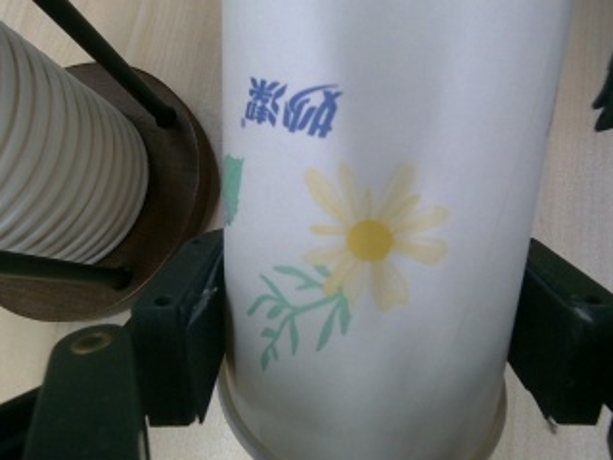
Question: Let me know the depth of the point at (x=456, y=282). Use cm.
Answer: 5.3

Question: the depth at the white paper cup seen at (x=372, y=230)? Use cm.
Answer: 4.9

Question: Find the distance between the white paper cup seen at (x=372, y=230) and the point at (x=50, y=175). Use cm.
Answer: 10.6

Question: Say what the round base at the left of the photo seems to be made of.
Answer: Dark brown wood

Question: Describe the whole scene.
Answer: A white cup with a yellow flower, green leaves and blue characters sits between the dark jaws of a gripper. To the left, a stack of ribbed white items, which look like nested cups, rests on a round brown base with dark rods. Everything is over a pale surface with a light wood-like grain.

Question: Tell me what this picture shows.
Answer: A black gripper is around a white paper cup printed with a yellow flower, with a ribbed white object on a round brown base to its left.

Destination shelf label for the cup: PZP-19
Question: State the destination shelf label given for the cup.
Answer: The destination shelf label for the cup is PZP-19.

